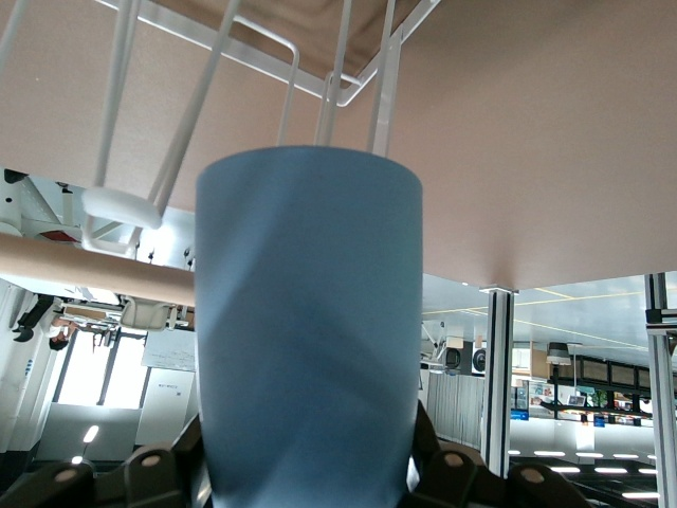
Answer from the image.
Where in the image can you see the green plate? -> not in view
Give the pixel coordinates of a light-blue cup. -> <310, 329>
